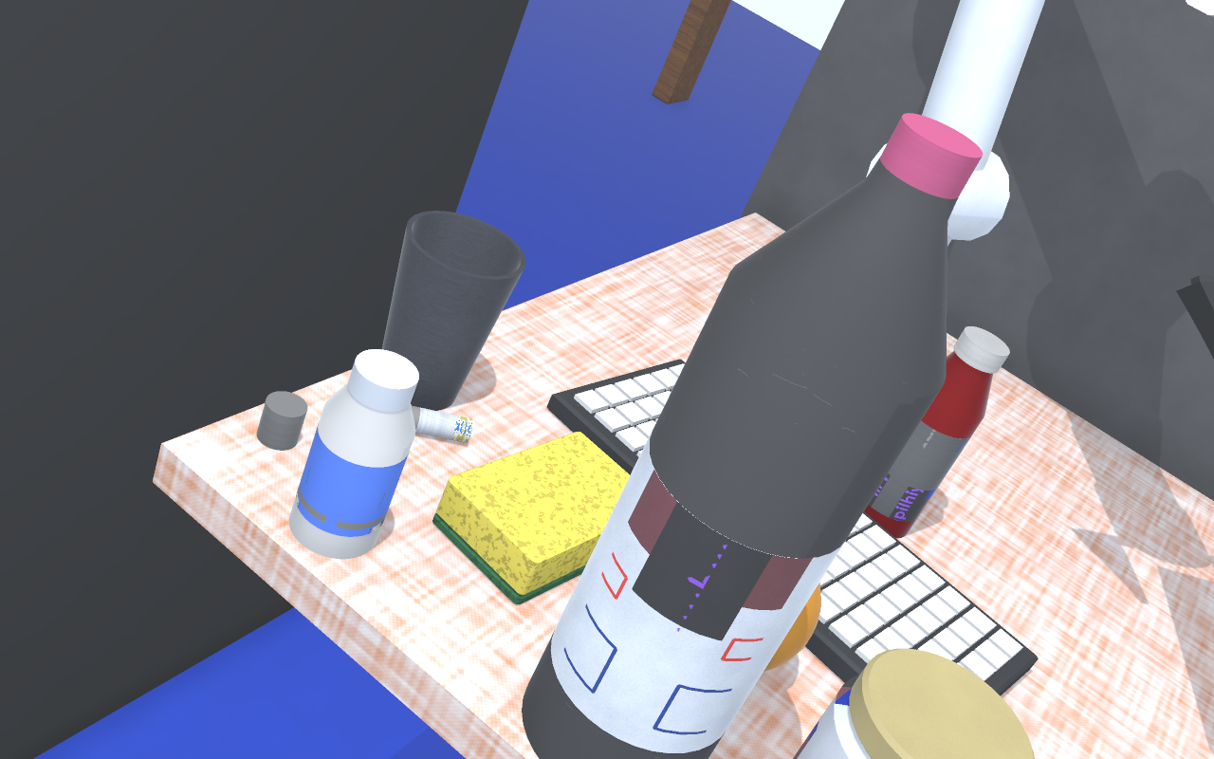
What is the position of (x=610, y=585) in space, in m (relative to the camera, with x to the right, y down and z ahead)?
(0.001, 0.083, 0.501)

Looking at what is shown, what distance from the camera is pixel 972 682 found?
515 millimetres

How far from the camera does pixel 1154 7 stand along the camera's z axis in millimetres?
949

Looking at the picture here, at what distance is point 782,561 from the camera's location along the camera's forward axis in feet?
1.524

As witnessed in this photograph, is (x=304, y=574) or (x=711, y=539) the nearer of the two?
(x=711, y=539)

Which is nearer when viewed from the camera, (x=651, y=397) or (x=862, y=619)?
(x=862, y=619)

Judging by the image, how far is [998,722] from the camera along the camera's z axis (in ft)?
1.641

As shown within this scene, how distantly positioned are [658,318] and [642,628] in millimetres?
459

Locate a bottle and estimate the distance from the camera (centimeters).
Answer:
(940, 432), 75.3 centimeters

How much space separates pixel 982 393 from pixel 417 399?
13.22 inches

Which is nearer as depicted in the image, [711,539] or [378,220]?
[711,539]

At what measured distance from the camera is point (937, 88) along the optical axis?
0.861 meters

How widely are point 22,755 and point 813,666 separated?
1009mm

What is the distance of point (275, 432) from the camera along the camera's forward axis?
642 mm

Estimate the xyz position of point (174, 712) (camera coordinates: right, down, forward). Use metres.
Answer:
(-0.505, 0.388, 1.451)

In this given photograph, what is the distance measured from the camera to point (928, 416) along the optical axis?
29.66 inches

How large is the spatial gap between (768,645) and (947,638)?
243 millimetres

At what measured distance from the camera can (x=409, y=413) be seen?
0.576 meters
